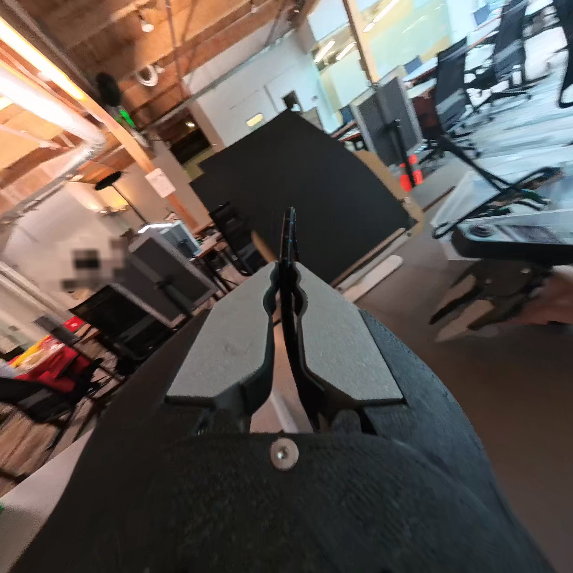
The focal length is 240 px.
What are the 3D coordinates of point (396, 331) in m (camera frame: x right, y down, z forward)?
(0.206, 0.085, 0.449)

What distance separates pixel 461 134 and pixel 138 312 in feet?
13.652

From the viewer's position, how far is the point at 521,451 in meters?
0.254

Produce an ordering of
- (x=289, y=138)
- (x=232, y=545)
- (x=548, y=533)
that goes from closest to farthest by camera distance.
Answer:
(x=232, y=545) < (x=548, y=533) < (x=289, y=138)

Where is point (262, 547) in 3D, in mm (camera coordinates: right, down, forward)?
(-4, 42, 39)

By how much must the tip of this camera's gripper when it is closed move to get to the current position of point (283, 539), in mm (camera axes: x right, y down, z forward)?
(0, 57, -112)

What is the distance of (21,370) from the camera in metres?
2.182

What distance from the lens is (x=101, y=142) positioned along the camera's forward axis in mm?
4042

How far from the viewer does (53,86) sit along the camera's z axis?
3.082 meters

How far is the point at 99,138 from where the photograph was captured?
3.907 meters

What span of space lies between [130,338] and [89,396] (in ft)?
2.823

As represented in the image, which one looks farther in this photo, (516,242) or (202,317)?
(516,242)

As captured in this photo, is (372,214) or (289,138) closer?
(372,214)

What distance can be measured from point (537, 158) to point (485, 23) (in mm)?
6102

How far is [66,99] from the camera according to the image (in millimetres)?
3382

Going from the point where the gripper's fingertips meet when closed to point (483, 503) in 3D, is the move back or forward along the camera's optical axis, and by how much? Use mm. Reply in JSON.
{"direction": "back", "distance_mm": 105}

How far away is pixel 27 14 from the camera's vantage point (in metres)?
2.496

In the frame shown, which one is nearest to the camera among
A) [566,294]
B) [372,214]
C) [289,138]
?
[566,294]

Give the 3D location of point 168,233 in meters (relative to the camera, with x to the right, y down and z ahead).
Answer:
(-0.924, -0.414, 1.887)

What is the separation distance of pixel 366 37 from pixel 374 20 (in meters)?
0.399

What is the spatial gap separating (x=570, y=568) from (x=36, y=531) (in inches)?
36.99

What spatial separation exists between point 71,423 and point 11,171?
4736mm

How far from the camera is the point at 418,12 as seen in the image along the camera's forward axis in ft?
15.317

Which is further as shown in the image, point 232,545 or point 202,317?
point 202,317

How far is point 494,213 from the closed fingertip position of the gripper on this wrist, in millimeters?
494

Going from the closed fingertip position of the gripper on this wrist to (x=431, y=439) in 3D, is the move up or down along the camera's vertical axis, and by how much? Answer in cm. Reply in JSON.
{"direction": "down", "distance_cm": 5.1}

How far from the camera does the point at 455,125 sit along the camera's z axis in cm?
241.4
